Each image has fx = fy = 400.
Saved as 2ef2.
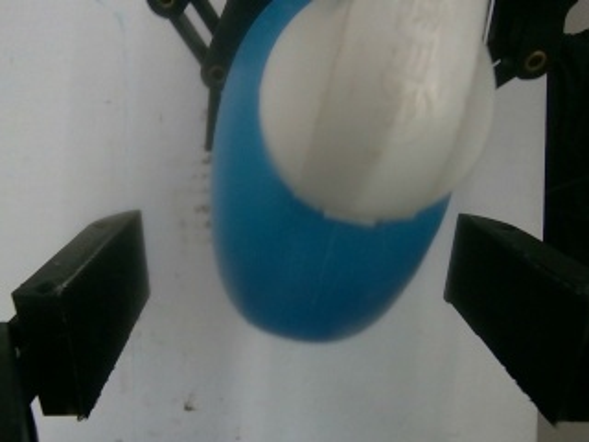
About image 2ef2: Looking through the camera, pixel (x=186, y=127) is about 27.7 cm away.
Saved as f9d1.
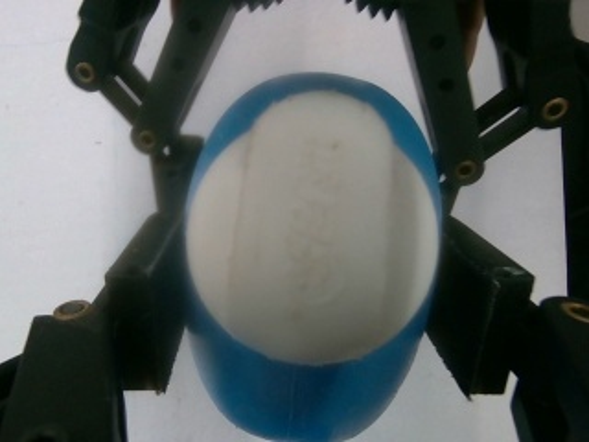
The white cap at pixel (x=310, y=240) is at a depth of 6.9 cm.
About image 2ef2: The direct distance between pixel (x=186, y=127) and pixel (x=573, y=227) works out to 36.9 cm.
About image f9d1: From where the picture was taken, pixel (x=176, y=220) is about 9.3 cm away.
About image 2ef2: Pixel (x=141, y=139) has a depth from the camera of 27.5 cm.
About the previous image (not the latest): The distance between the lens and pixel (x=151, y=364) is 28.1 cm.
